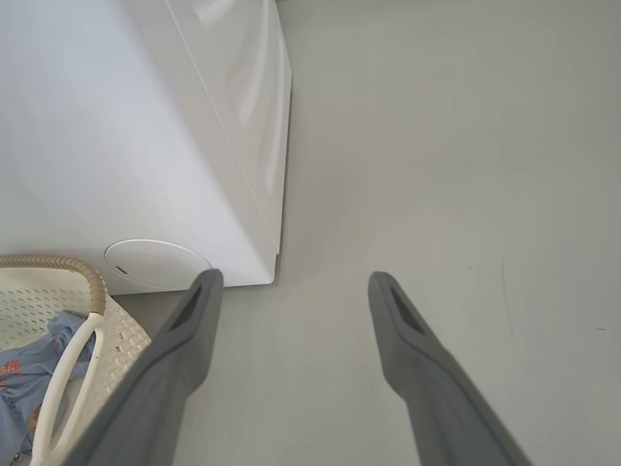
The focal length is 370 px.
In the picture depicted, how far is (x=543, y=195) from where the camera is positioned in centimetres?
41.5

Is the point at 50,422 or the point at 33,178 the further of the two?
the point at 33,178

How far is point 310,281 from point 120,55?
28.8cm

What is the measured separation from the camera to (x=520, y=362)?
0.329 meters

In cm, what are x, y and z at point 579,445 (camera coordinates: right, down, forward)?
(20.0, 15.8, 28.9)

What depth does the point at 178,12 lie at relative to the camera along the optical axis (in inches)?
8.63

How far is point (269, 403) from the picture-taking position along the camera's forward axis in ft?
1.139

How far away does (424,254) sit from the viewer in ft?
1.322

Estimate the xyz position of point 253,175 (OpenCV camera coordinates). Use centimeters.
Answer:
(-5.4, -5.5, 34.8)

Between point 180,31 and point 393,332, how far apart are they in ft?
0.729

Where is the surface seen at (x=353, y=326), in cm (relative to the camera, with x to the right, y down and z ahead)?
(4.2, 9.2, 37.3)

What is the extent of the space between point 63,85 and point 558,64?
610 mm

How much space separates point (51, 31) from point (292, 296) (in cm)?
30.9

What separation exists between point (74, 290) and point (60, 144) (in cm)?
18.9

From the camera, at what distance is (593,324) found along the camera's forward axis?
335mm

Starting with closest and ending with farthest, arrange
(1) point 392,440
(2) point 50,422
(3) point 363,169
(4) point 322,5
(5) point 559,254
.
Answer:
1. (2) point 50,422
2. (1) point 392,440
3. (5) point 559,254
4. (3) point 363,169
5. (4) point 322,5

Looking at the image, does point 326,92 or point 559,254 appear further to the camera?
point 326,92

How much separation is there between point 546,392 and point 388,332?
29.8cm

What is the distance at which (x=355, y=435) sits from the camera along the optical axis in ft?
1.051

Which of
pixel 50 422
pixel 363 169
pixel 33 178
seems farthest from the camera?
pixel 363 169

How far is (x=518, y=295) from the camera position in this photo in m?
0.361

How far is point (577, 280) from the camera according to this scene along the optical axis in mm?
358

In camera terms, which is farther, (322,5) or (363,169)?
(322,5)
